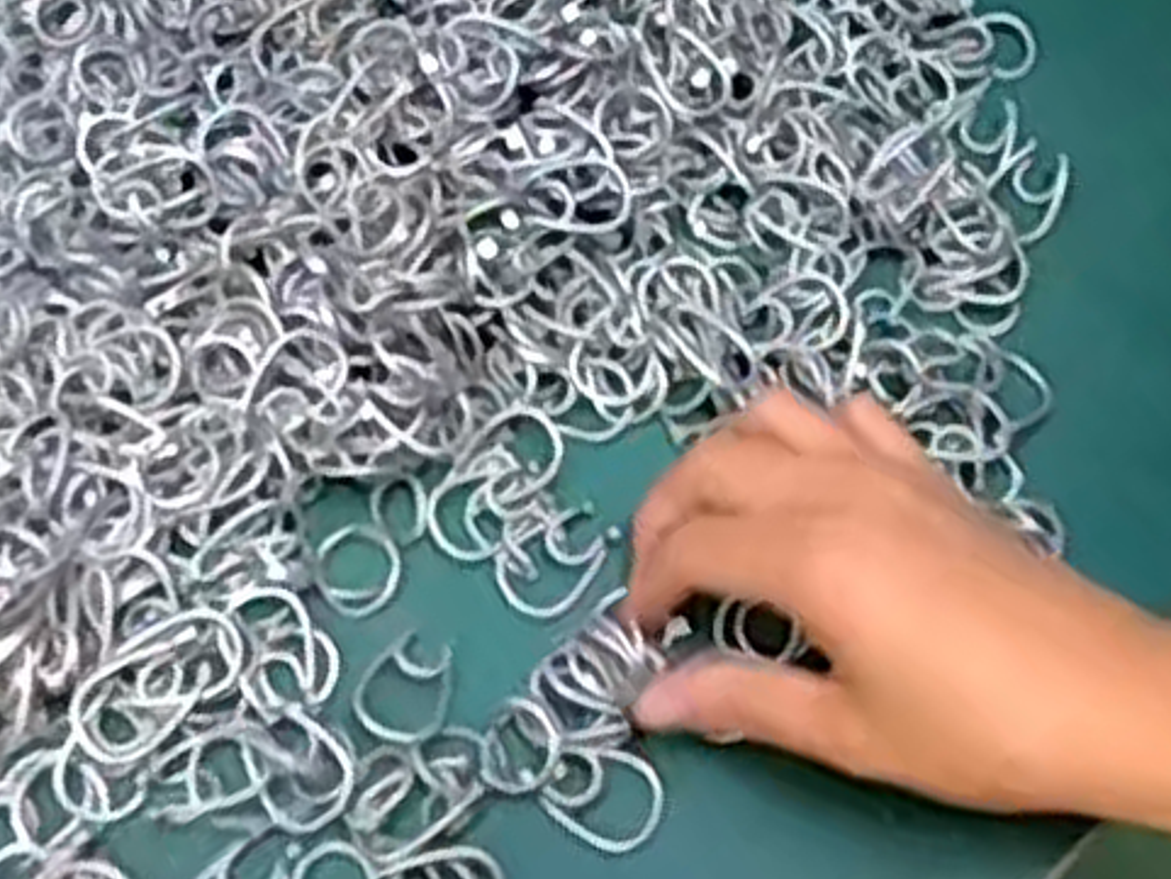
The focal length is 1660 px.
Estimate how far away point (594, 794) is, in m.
0.40
